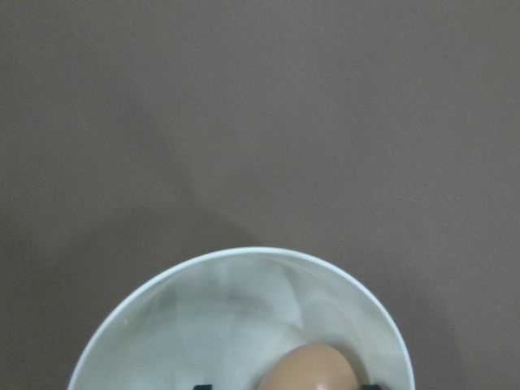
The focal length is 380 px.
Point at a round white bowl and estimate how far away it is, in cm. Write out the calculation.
Pixel: (214, 320)
Opposite edges: (106, 318), (391, 318)
Size in the image = 391 - 106 = 285 px
Actual size ≈ 11.3 cm
Distance from the camera = focal length × actual size / size in the image = 380 × 11.3 / 285 = 15.1 cm
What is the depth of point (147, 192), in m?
0.161
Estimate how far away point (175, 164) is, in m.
0.163
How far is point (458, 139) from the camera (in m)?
0.183
